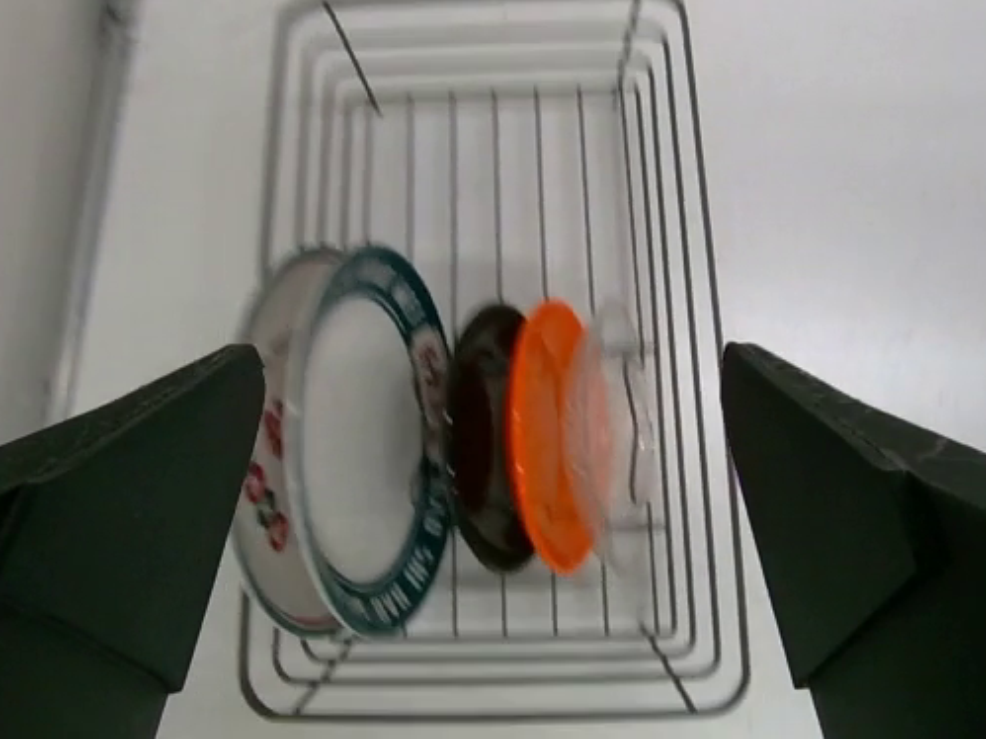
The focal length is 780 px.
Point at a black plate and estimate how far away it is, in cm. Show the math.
Pixel: (491, 522)
Edges: (482, 309), (494, 570)
Span in the image = sqrt((494 - 482)**2 + (570 - 309)**2) = 261 px
Physical span ~ 13.5 cm
Depth = focal length * physical span / span in the image = 780 * 13.5 / 261 = 40.3 cm
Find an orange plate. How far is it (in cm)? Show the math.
Pixel: (552, 334)
Edges: (540, 305), (553, 568)
Span in the image = sqrt((553 - 540)**2 + (568 - 305)**2) = 263 px
Physical span ~ 13.5 cm
Depth = focal length * physical span / span in the image = 780 * 13.5 / 263 = 40.0 cm
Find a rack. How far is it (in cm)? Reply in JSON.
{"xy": [498, 131], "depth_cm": 57.1}
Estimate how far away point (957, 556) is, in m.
0.068
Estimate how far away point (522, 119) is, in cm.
57.3
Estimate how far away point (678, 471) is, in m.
0.497
